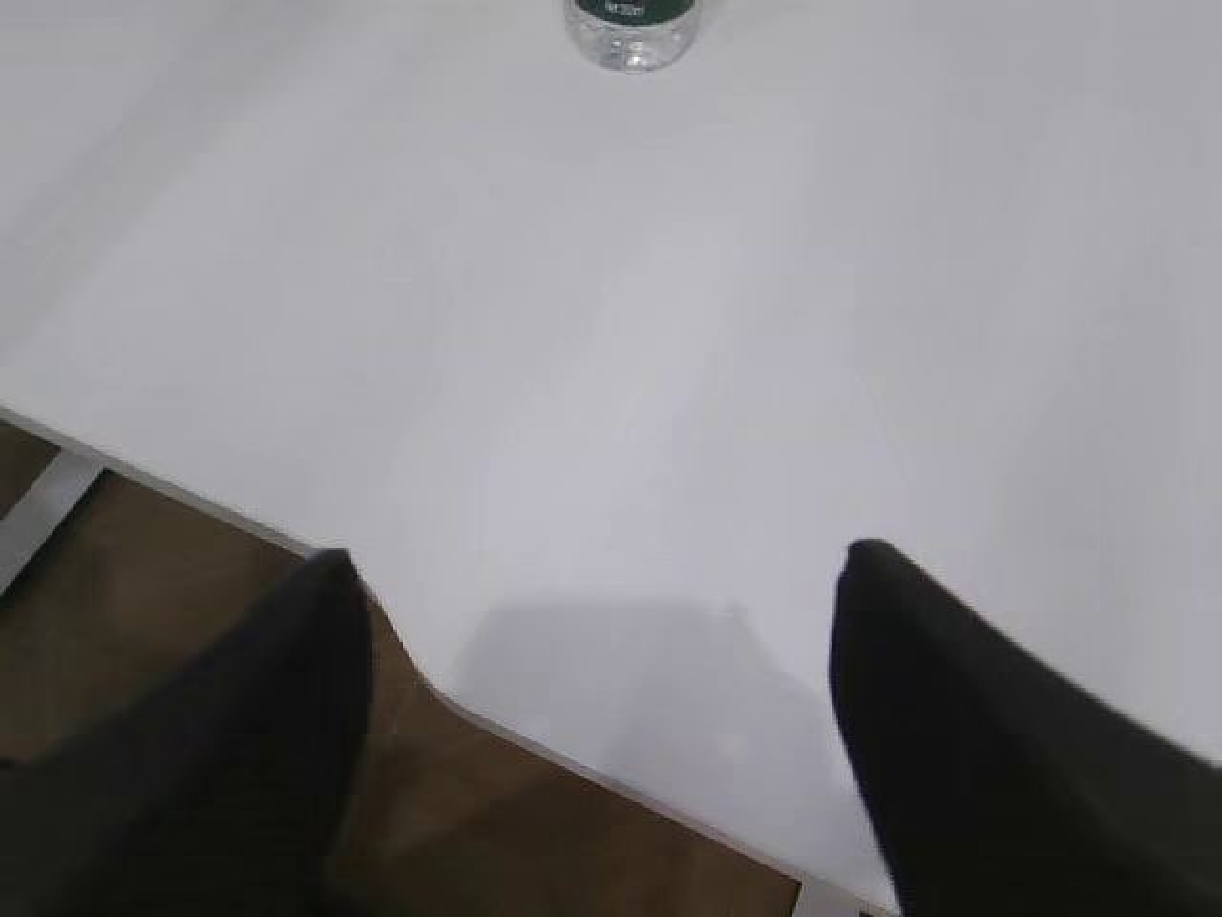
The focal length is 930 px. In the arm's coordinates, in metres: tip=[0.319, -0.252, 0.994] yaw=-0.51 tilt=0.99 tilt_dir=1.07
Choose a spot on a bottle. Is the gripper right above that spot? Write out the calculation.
Bottle: at (634, 37)
Going straight down, the gripper lands at: (606, 824)
Gap right in the image ≈ 0.018 m
Gap up in the image ≈ 0.316 m
Image right, in the arm's axes = (cos(yaw), sin(yaw)) = (cos(-0.51), sin(-0.51)) = (0.873, -0.488)
Image up, in the arm's axes = (-sin(yaw), cos(yaw)) = (0.488, 0.873)
Move = gap right × image right + gap up × image up = 0.018 × (0.873, -0.488) + 0.316 × (0.488, 0.873) = (0.170, 0.267) m
Goal = tip + move = (0.319, -0.252) + (0.170, 0.267) = (0.489, 0.015) m
Length of the move = √(0.170² + 0.267²) = 0.317 m
Lined up (within 0.02 m)? 0.317 ≥ 0.02, so no
